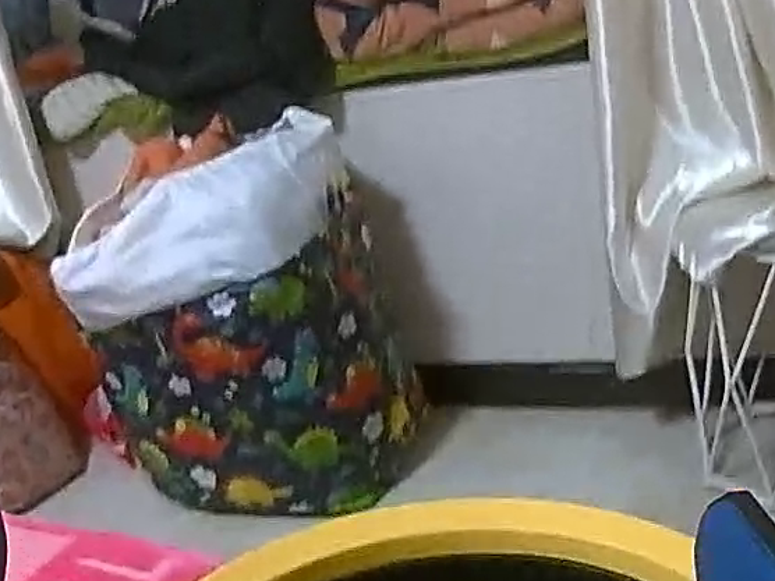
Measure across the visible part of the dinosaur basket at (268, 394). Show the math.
Real span ≈ 50.1 cm
Opposite edges: (125, 442), (392, 329)
Apparent span = √((392 - 125)² + (442 - 329)²) = 290 px
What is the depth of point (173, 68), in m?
1.722
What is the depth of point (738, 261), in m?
1.152
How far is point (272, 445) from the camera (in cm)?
131.6
